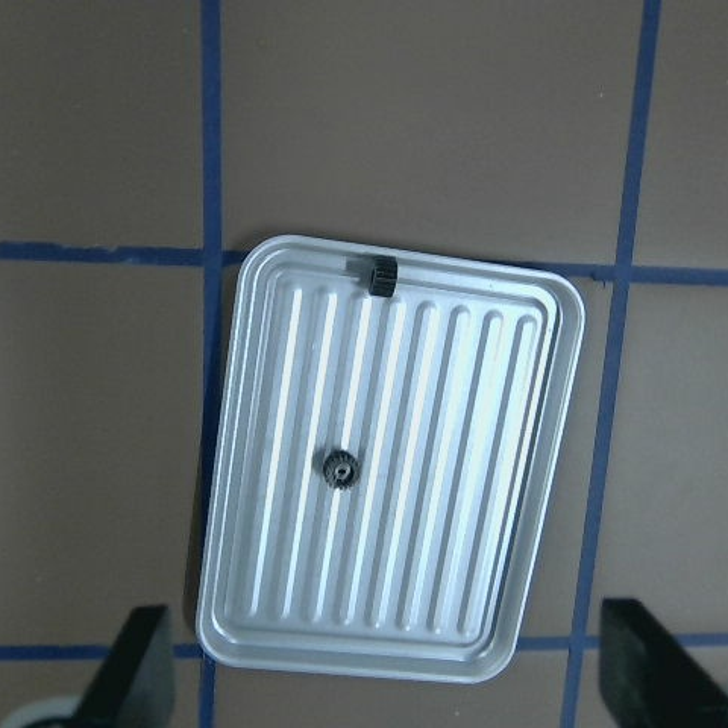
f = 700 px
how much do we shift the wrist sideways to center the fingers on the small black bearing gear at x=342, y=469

0.006 m left.

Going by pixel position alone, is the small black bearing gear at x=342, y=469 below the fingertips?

No.

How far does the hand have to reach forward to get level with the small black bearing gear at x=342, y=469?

It's 0.258 m.

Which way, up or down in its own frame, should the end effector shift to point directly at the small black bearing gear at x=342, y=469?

It's down in the gripper's frame.

